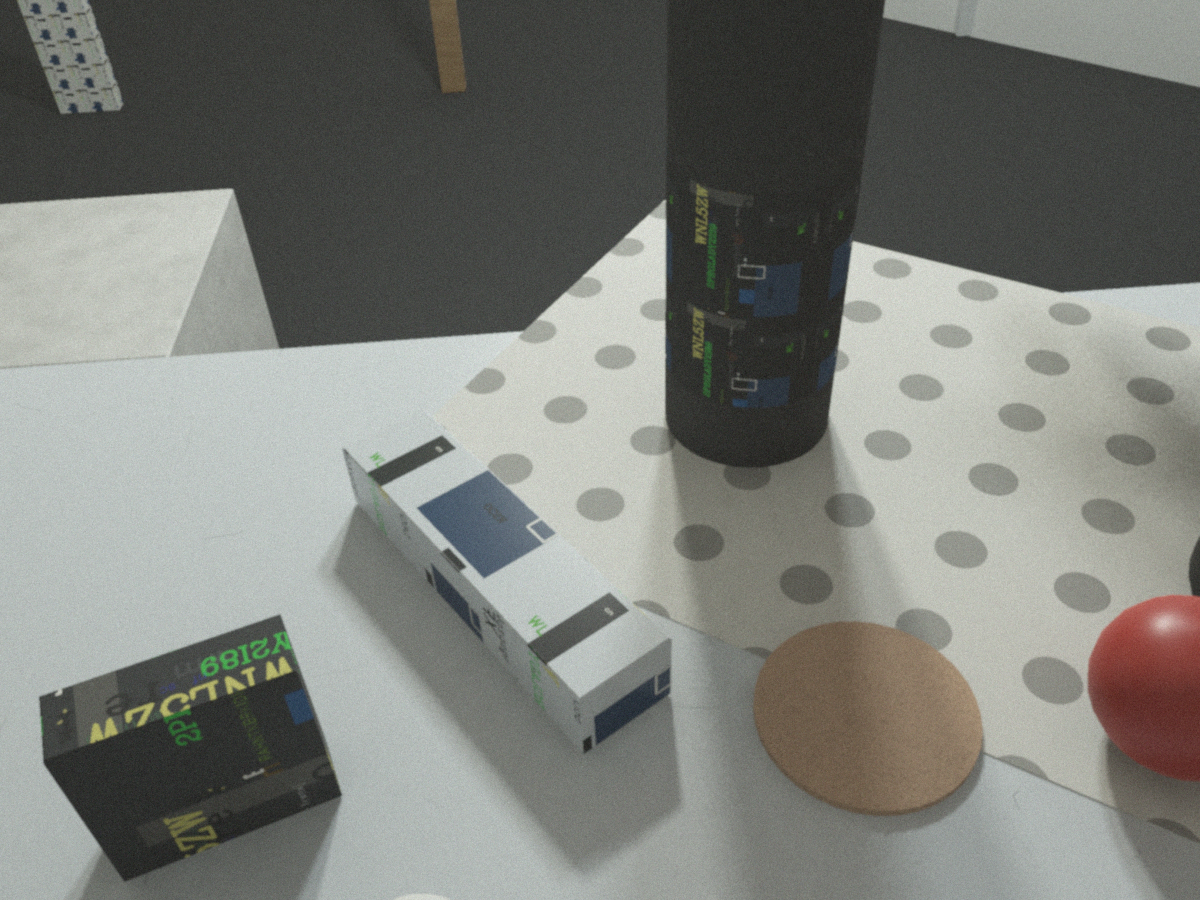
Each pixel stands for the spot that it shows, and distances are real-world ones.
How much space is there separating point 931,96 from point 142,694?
9.867 feet

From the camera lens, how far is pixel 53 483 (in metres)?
0.564

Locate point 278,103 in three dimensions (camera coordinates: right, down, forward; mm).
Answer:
(-925, -997, 3093)

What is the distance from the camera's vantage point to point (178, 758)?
369 mm

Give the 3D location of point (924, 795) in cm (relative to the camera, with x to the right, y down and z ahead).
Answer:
(12.3, 13.1, 40.6)

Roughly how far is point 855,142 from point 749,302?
0.082 metres

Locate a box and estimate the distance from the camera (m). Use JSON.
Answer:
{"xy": [512, 579], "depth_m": 0.451}

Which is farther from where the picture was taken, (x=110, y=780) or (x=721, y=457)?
(x=721, y=457)

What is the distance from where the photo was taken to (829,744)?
42.4 cm

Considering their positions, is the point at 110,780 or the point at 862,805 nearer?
the point at 110,780

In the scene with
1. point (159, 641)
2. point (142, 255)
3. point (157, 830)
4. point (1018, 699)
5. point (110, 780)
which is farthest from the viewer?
point (142, 255)

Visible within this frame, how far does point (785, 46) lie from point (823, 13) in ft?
0.058

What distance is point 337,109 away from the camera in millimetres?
3047

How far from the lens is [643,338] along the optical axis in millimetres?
640

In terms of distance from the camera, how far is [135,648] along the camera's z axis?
0.479 m

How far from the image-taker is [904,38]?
3.283 metres

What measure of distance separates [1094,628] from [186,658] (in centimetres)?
37.1

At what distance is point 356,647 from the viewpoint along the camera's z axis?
0.475 metres
